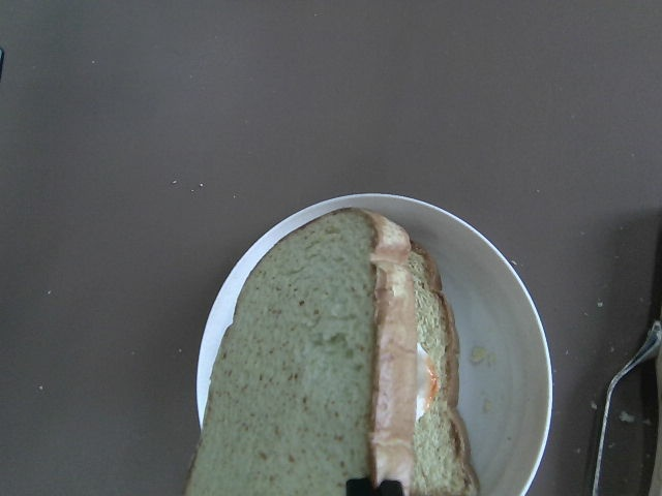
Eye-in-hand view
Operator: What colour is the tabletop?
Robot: Dark greyish brown
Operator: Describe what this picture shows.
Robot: Seen from above, two slices of bread, with something white and orange partly visible between them, are at a round white dish on a dark table scattered with crumbs, with a metal utensil at the right.
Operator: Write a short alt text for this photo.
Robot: A slice of bread is held over another slice on a white plate, seen from above.
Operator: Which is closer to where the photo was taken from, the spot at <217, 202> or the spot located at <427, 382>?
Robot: the spot located at <427, 382>
